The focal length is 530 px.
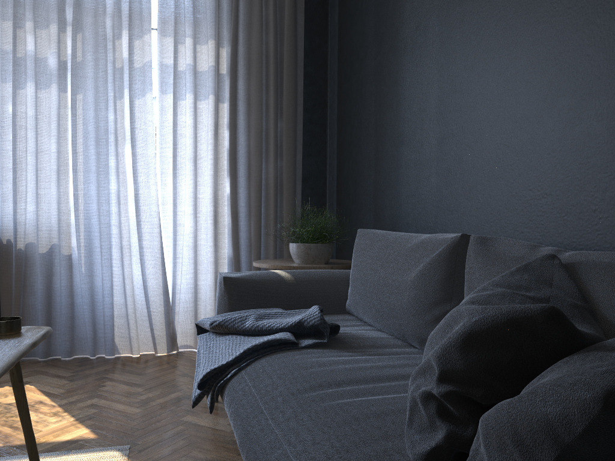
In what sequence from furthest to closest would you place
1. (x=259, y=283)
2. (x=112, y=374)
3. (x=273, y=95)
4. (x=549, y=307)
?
(x=273, y=95) > (x=112, y=374) > (x=259, y=283) > (x=549, y=307)

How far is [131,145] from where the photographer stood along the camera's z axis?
3.23m

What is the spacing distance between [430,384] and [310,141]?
3.03m

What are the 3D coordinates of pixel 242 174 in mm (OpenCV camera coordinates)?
(-423, -415, 3454)

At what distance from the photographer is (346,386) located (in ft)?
4.39

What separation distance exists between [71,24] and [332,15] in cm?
170

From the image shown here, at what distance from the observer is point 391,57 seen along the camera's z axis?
2768 millimetres

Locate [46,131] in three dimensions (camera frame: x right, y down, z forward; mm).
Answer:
(-1532, -634, 3127)

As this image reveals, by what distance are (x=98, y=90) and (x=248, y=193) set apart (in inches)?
43.0

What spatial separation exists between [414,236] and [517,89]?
0.61 meters

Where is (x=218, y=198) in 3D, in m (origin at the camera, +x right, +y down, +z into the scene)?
(-0.57, -0.26, 3.40)

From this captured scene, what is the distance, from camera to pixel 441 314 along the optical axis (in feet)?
5.30

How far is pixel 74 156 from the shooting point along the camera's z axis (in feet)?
10.4

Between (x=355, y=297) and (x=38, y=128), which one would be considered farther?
(x=38, y=128)

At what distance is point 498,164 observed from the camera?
189 centimetres

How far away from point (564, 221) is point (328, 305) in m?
1.09

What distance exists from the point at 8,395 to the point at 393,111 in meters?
2.32

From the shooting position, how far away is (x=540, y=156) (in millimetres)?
1681

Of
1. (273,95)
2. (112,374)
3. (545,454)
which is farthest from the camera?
(273,95)

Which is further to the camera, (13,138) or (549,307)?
(13,138)

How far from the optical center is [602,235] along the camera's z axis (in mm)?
1444

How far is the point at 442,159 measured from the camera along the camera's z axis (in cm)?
226

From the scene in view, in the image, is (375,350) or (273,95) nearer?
(375,350)
